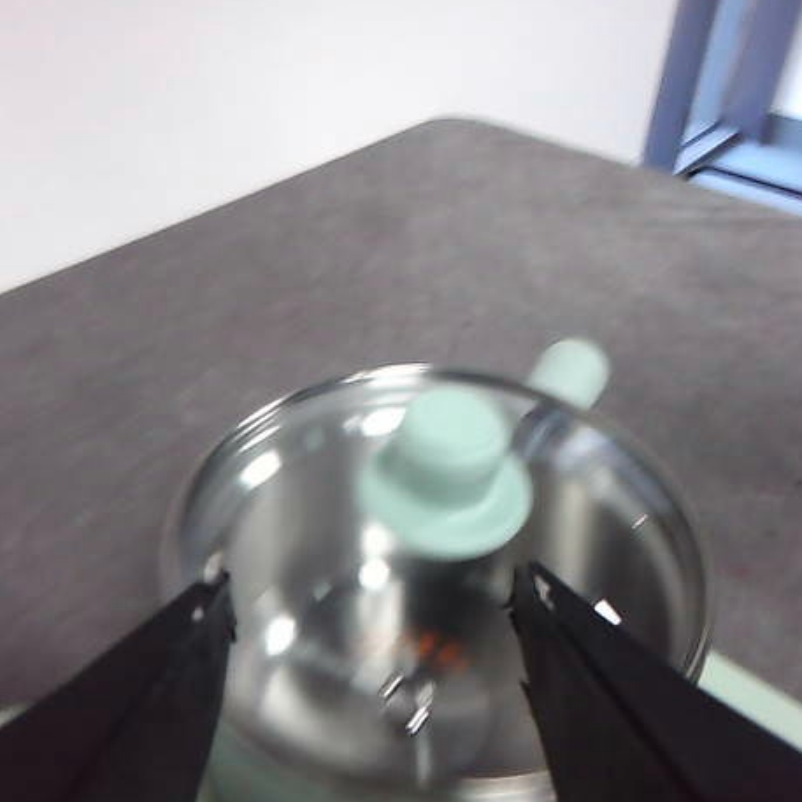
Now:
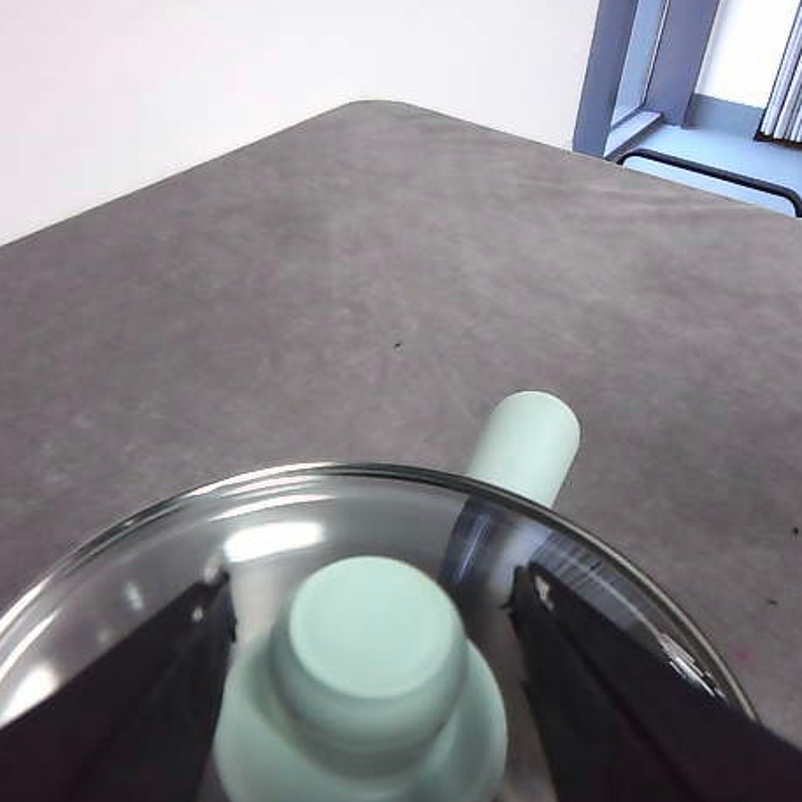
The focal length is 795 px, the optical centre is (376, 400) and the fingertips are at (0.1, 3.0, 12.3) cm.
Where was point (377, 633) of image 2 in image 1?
[455, 425]
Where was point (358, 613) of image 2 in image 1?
[445, 416]
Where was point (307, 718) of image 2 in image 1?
[415, 463]
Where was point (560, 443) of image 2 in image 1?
[593, 377]
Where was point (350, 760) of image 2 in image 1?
[438, 491]
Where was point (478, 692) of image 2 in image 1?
[515, 478]
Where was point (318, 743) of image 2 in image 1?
[420, 480]
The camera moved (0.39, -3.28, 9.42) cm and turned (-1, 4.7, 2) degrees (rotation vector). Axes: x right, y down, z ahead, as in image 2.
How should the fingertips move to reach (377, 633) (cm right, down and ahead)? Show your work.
Same point in image 1: (455, 425)
Lens distortion: small
With the camera's turn undone = (455, 425) rotated by (1, -4.7, -2) degrees = (390, 409)
Parallax in y = 409 − 633 = -224 px
Pixels from centre = 409 − 400 = 9 px
Depth = (focal length × move down − pixels from centre × move ahead) ÷ parallax = (795 × (-3.28) − 9 × 9.42) ÷ (-224) = (-2607.6 − 84.78) ÷ (-224) = -2692.38 ÷ (-224) = 12.0 cm
Right of the camera = (x − centre x) × depth ÷ focal length = (377 − 376) × 12.0 ÷ 795 = 0.0 cm
Down from the camera = (y − centre y) × depth ÷ focal length = (633 − 400) × 12.0 ÷ 795 = 3.5 cm
From the fingertips = (right, down, depth) − fingertips = (0.0, 3.5, 12.0) − (0.1, 3.0, 12.3) = (-0.1, 0.5, -0.3) cm
Between the fingers? yes
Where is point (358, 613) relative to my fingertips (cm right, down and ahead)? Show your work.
Same point in image 1: (445, 416)
Lens distortion: small
With the camera's turn undone = (445, 416) rotated by (1, -4.7, -2) degrees = (380, 401)
Parallax in y = 401 − 613 = -212 px
Pixels from centre = 401 − 400 = 1 px
Depth = (focal length × move down − pixels from centre × move ahead) ÷ parallax = (795 × (-3.28) − 1 × 9.42) ÷ (-212) = (-2607.6 − 9.42) ÷ (-212) = -2617.02 ÷ (-212) = 12.3 cm
Right of the camera = (x − centre x) × depth ÷ focal length = (358 − 376) × 12.3 ÷ 795 = -0.3 cm
Down from the camera = (y − centre y) × depth ÷ focal length = (613 − 400) × 12.3 ÷ 795 = 3.3 cm
From the fingertips = (right, down, depth) − fingertips = (-0.3, 3.3, 12.3) − (0.1, 3.0, 12.3) = (-0.4, 0.3, 0.0) cm
Between the fingers? yes
